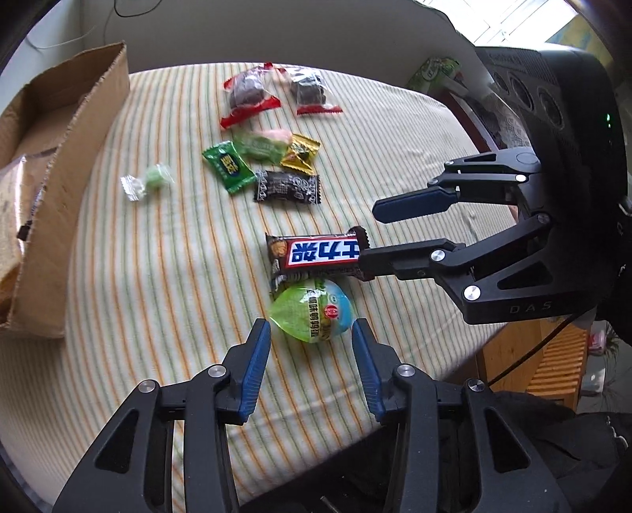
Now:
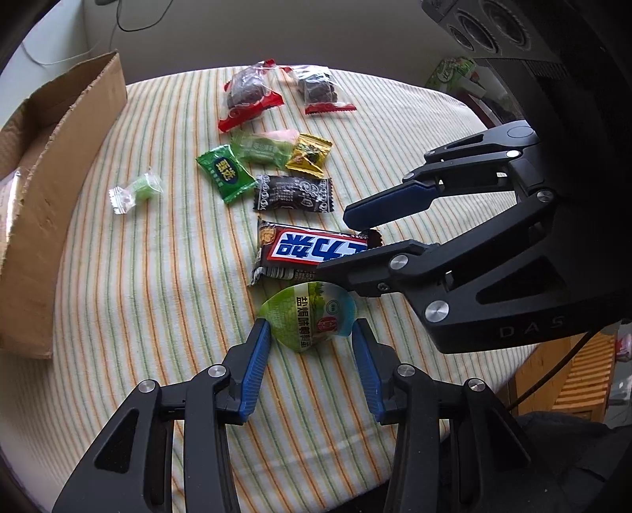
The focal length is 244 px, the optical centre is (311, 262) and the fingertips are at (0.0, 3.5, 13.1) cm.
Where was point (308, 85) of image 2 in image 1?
[301, 88]
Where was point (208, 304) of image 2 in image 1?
[218, 280]
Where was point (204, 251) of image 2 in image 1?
[212, 234]
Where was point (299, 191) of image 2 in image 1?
[292, 185]
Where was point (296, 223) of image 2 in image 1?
[289, 213]
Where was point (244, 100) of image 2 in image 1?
[245, 101]
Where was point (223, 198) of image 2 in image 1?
[227, 188]
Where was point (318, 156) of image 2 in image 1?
[308, 155]
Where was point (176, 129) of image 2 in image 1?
[181, 123]
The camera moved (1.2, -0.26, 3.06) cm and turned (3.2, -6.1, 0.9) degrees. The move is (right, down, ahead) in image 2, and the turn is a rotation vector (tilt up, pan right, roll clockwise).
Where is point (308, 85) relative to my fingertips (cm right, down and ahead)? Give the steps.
In image 1: (301, 88)
Lens distortion: noticeable, but triangulation still works here
Corrected for the turn = (301, 88) rotated by (-3.2, 6.1, -0.9) degrees = (324, 108)
Shift in y = 108 - 85 = 23 px
Pixels from centre = 108 - 262 = -154 px
Depth = (focal length · move down - pixels from centre · move ahead) / shift = (244 · (-0.26) - (-154) · 3.06) / 23 = (-63.44 - (-471.24)) / 23 = 407.8 / 23 = 17.7 cm
Right of the camera ≈ -0.2 cm
Down from the camera ≈ -16.0 cm
From the fingertips = (right, down, depth) - fingertips = (-0.2, -16.0, 17.7) - (0.0, 3.5, 13.1) = (-0.2, -19.5, 4.6) cm
If I closed now, would that point be between the fingertips? no
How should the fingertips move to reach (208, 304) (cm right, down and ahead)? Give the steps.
In image 1: (218, 280)
Lens distortion: small
Corrected for the turn = (218, 280) rotated by (-3.2, 6.1, -0.9) degrees = (247, 294)
Shift in x = 247 - 208 = 39 px
Pixels from centre = 247 - 311 = -64 px
Depth = (focal length · move right - pixels from centre · move ahead) / shift = (244 · 1.2 - (-64) · 3.06) / 39 = (292.8 - (-195.84)) / 39 = 488.64 / 39 = 12.5 cm
Right of the camera ≈ -5.7 cm
Down from the camera ≈ 2.3 cm
From the fingertips = (right, down, depth) - fingertips = (-5.7, 2.3, 12.5) - (0.0, 3.5, 13.1) = (-5.7, -1.2, -0.6) cm
If I closed now, would that point be between the fingertips? no
